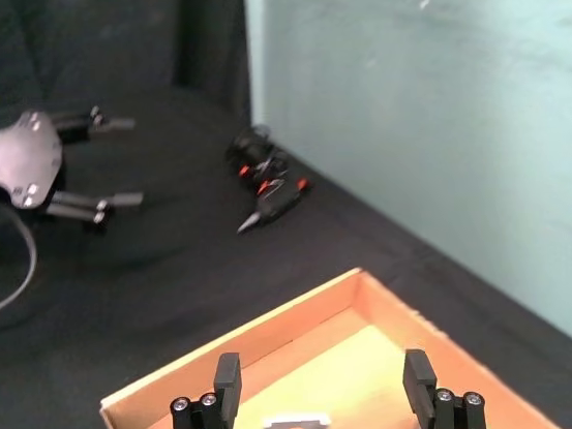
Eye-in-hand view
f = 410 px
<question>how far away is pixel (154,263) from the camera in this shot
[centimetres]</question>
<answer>about 36.7 centimetres</answer>
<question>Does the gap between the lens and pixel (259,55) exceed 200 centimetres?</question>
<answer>no</answer>
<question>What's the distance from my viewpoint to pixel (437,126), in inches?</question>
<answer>about 26.9 inches</answer>
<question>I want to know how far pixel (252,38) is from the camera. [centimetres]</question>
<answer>about 96.0 centimetres</answer>
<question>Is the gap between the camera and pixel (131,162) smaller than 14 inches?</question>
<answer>no</answer>
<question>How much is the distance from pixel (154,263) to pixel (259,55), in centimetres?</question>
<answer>about 76.3 centimetres</answer>
